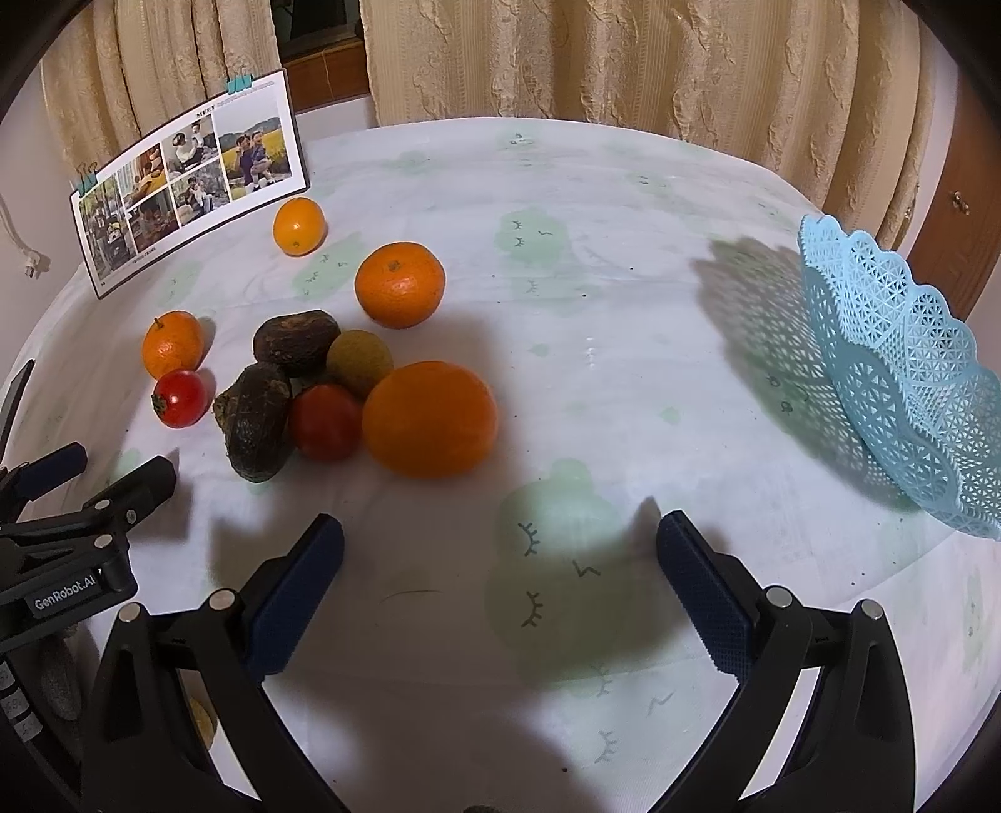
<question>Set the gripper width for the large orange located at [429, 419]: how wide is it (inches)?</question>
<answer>Approx. 1.6 in.</answer>
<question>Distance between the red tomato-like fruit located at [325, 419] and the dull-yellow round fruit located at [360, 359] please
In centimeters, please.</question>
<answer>Approx. 2.7 cm.</answer>
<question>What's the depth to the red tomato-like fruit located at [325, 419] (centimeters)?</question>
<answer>Approx. 11.8 cm.</answer>
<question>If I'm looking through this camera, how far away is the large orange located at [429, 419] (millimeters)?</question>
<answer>Approx. 106 mm.</answer>
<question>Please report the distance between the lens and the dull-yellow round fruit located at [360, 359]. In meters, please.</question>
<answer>Approx. 0.134 m.</answer>
